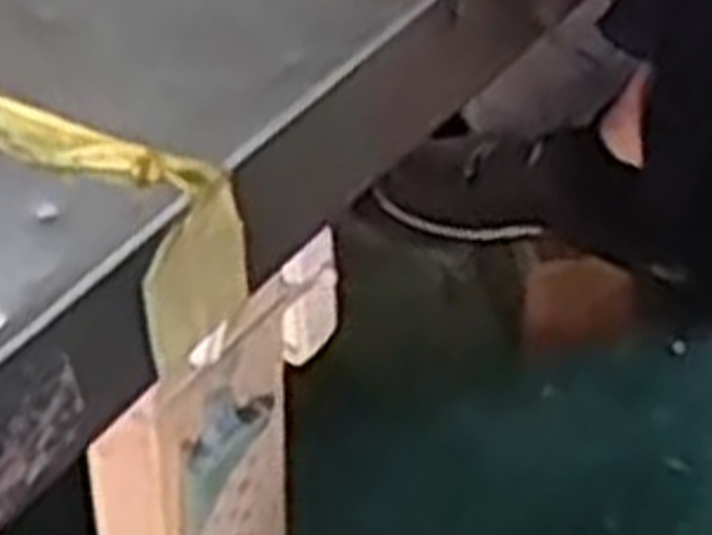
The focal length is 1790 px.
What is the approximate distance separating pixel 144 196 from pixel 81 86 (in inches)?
2.61

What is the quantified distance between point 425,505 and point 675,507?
183 millimetres

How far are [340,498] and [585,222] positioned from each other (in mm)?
277

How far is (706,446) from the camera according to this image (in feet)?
4.458

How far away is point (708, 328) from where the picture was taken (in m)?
1.400

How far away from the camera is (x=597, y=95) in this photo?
1.480 meters

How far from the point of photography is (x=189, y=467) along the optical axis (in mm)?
831

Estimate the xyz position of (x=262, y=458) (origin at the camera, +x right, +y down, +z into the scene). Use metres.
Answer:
(-0.047, 0.096, 0.902)

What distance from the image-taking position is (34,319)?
18.61 inches

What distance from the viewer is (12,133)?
528 millimetres

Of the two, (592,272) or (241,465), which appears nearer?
(241,465)

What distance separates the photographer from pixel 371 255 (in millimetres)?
1459

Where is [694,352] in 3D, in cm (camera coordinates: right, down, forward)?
(26.5, 6.6, 140.6)

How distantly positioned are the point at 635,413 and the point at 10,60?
893mm

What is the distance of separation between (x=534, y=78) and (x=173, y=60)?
94.8 centimetres

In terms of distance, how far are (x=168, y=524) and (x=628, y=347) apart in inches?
25.11

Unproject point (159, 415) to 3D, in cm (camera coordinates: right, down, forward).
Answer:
(-8.9, 6.7, 80.8)

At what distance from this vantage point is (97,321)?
1.606 ft

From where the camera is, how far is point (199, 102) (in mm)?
556

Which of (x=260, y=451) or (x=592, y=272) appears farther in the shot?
(x=592, y=272)

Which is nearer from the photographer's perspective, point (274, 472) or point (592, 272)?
point (274, 472)
